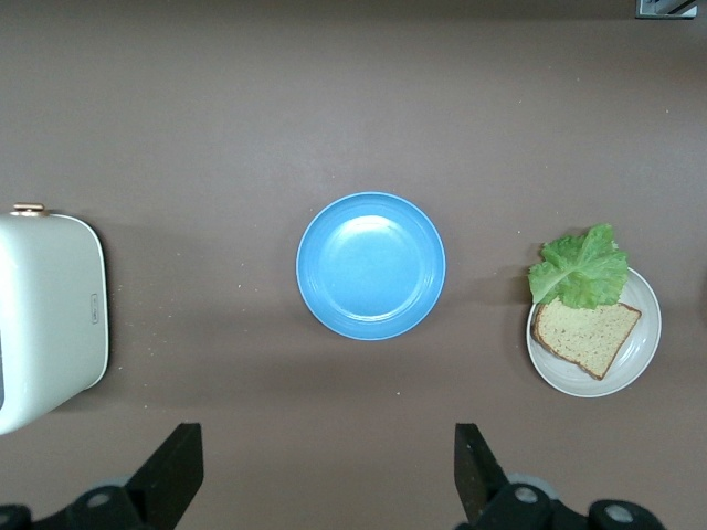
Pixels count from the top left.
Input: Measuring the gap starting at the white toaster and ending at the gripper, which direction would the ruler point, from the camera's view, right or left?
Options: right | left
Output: right
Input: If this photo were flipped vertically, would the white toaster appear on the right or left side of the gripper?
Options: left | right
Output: left
